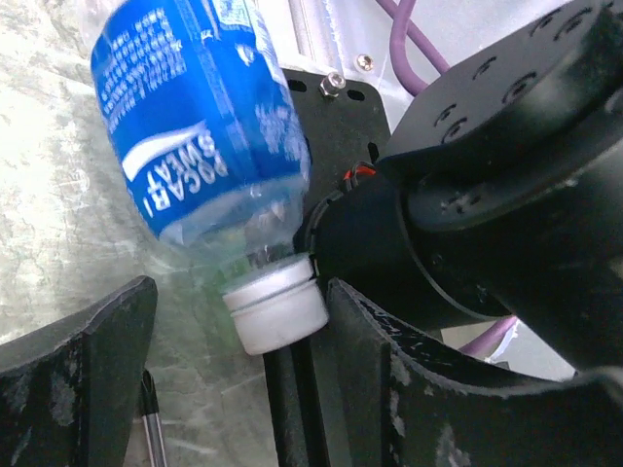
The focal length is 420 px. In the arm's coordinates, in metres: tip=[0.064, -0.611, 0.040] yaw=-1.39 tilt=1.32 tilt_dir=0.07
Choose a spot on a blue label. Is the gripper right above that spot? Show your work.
Blue label: pixel (201, 126)
Where the gripper would land: (240, 285)
Gap right in the image ~ -0.027 m
Gap up in the image ~ 0.032 m
Image right, in the arm's axes = (cos(yaw), sin(yaw)) = (cos(-1.39), sin(-1.39)) = (0.180, -0.984)
Image up, in the arm's axes = (-sin(yaw), cos(yaw)) = (0.984, 0.180)
Move = gap right * image right + gap up * image up = -0.027 * (0.180, -0.984) + 0.032 * (0.984, 0.180) = (0.027, 0.032) m
New position = tip + move = (0.064, -0.611) + (0.027, 0.032) = (0.091, -0.579) m
Length of the move = sqrt(0.027**2 + 0.032**2) = 0.042 m
Lined up (within 0.02 m)? 0.042 >= 0.02, so no
